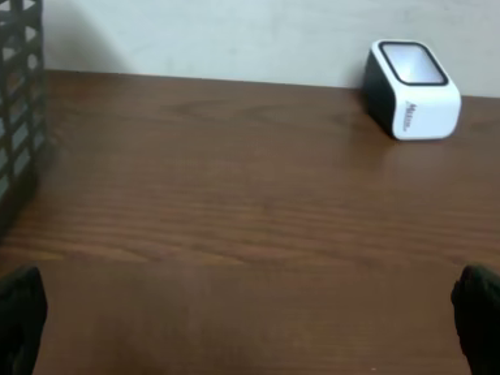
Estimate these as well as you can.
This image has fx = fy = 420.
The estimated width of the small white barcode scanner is 11.7cm.
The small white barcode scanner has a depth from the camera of 48.2cm.
